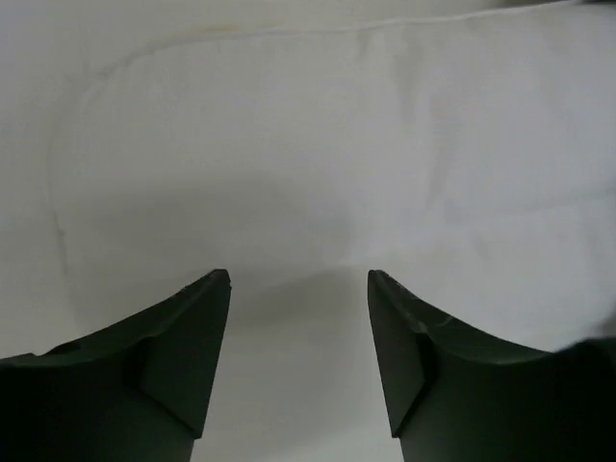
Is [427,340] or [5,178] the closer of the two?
[427,340]

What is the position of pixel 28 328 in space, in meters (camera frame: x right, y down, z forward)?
(-0.143, 0.047, 0.188)

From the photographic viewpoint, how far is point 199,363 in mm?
111

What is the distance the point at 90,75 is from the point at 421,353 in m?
0.190

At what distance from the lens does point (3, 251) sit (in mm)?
181

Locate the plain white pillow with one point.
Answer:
(366, 164)

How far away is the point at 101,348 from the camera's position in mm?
74

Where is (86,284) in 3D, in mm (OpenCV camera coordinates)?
(-112, 24, 186)

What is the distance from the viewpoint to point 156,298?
7.41 inches

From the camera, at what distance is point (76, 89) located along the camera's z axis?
0.176m

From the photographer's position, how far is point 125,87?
175 millimetres

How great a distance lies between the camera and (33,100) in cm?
17.5

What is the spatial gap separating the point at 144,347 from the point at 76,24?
172mm

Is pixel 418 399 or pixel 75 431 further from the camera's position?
pixel 418 399

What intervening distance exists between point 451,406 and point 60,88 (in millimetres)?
206

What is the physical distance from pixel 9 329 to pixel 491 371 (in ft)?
0.738

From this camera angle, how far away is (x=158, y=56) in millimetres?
175

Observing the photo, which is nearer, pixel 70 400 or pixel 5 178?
pixel 70 400
